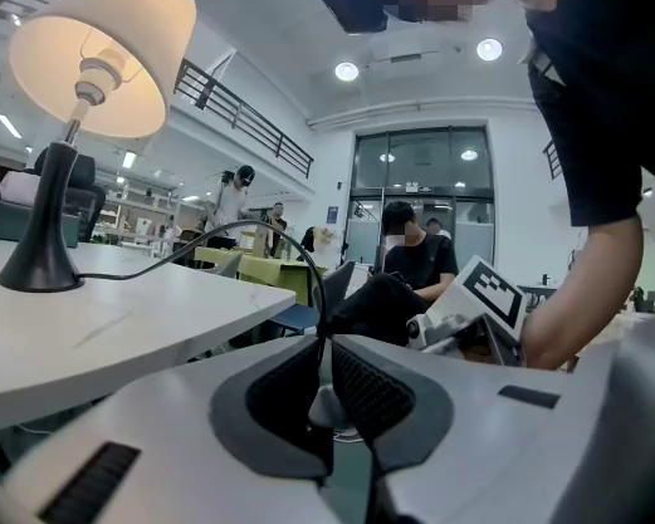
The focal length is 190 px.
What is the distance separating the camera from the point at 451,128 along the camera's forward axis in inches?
144.10

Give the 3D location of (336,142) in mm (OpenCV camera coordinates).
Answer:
(256, -3374, 4763)

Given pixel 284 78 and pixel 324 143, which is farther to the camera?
pixel 324 143

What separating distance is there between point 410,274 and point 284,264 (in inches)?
32.43

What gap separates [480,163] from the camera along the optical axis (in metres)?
3.392

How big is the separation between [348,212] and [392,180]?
1399 mm

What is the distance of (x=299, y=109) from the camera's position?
4.322m

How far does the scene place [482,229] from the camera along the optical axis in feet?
11.228

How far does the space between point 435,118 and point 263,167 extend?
4254 millimetres

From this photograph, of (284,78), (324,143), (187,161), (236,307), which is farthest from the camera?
(324,143)

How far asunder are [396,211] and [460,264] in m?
3.585

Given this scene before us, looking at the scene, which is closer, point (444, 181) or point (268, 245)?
point (268, 245)

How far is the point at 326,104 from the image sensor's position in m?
4.502

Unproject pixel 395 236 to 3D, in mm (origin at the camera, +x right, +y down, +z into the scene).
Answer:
(414, -150, 1113)

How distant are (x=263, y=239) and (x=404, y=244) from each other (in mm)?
1061

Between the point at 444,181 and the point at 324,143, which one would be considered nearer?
the point at 444,181

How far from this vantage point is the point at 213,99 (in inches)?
94.29

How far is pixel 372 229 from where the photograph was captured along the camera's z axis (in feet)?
14.833

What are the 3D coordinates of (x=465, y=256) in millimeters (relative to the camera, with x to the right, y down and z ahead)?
(2970, -61, 3577)

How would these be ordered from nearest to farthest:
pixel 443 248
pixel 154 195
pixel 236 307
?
pixel 236 307
pixel 443 248
pixel 154 195

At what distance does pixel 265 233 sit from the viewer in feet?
4.866

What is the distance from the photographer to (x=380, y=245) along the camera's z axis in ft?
14.466

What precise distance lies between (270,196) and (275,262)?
162.82 inches
